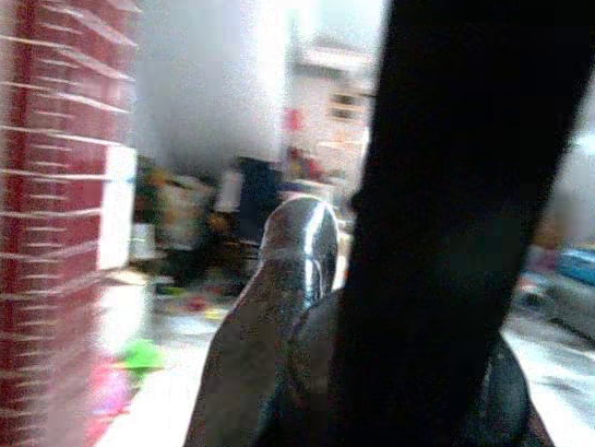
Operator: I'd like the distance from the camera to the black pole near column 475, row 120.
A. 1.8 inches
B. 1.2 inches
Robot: A. 1.8 inches
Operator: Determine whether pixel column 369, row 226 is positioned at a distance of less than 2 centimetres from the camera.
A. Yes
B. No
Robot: B. No
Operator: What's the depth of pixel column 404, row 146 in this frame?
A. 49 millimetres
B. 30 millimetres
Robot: A. 49 millimetres
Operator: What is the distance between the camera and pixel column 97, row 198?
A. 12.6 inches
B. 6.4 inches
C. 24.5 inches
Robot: C. 24.5 inches
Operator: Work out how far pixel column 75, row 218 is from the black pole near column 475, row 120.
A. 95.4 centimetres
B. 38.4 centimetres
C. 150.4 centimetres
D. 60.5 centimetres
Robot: D. 60.5 centimetres
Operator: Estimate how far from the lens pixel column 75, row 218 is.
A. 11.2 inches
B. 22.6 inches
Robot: B. 22.6 inches
